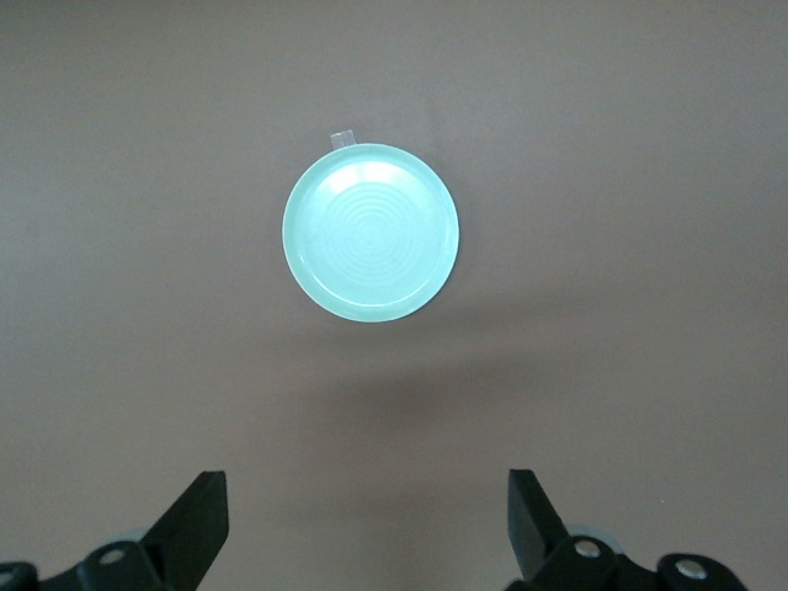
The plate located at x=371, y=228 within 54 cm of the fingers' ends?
yes
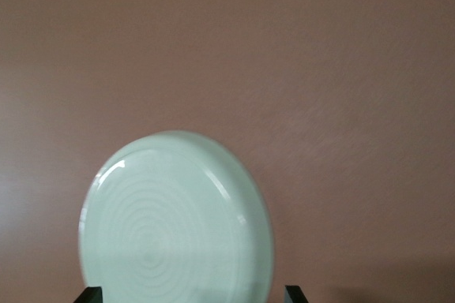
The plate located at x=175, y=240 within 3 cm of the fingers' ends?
no
